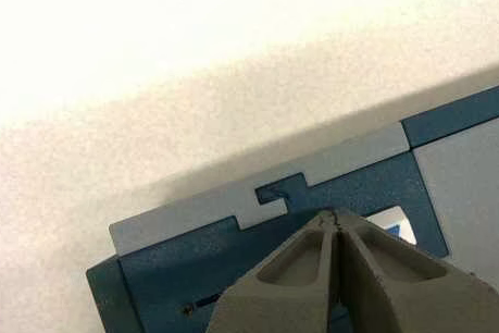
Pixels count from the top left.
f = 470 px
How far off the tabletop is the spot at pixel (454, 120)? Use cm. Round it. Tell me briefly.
It's 9 centimetres up.
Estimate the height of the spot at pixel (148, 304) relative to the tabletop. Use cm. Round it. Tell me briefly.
Its height is 9 centimetres.
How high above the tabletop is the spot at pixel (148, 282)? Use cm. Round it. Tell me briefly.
Its height is 9 centimetres.
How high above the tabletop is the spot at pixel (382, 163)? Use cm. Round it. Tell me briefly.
It's 9 centimetres up.
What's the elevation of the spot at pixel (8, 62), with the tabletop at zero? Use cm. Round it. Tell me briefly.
Its height is 0 centimetres.
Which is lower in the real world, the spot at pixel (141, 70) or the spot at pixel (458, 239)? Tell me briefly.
The spot at pixel (141, 70) is lower.
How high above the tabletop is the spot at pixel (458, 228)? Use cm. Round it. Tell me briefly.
Its height is 9 centimetres.
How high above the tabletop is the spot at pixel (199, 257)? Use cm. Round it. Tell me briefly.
Its height is 9 centimetres.
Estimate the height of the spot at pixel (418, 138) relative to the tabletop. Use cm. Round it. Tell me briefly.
It's 9 centimetres up.
